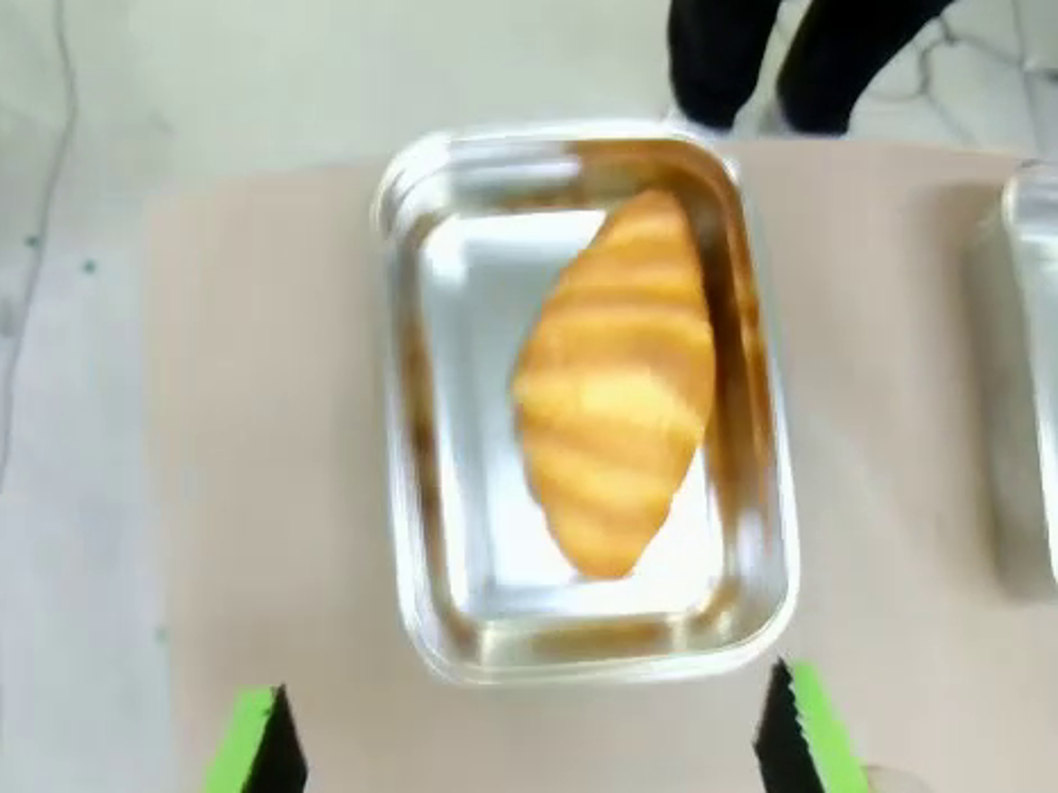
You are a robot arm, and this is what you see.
longest dimension the bread
Answer in m.
0.135
What's the actual width across the bread? Answer in m.
0.070
Estimate depth: the bread. Answer in m.
0.263
what is distance of the container to the camera
Answer in m.
0.274
Distance between the container @ column 406, row 352 and the bread @ column 617, row 381 please
Answer in m.
0.071
